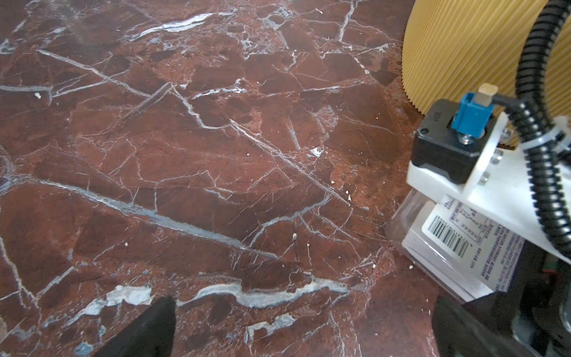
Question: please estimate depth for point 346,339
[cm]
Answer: approximately 19.1cm

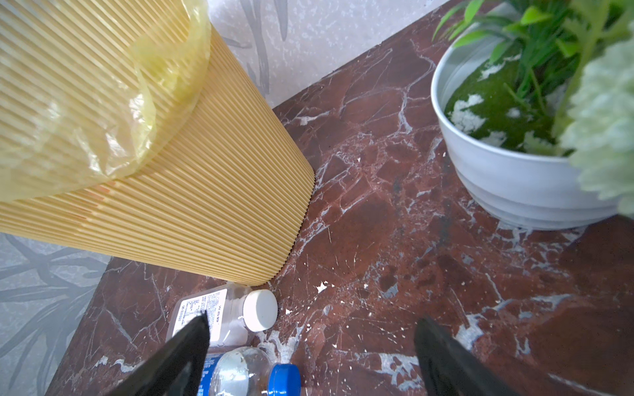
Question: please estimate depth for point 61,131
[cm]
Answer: approximately 12.0cm

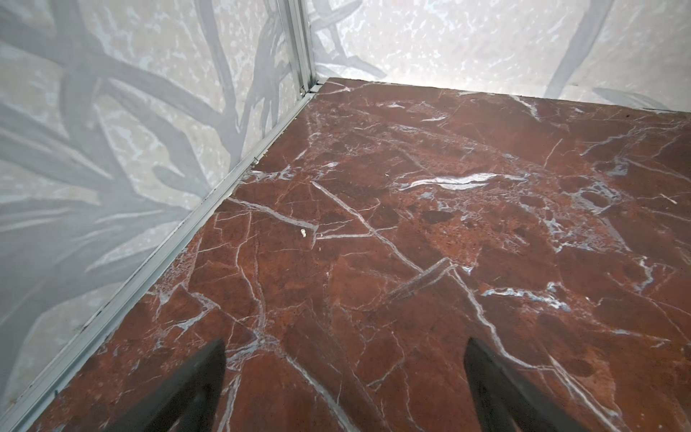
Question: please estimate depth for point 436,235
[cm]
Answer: approximately 20.8cm

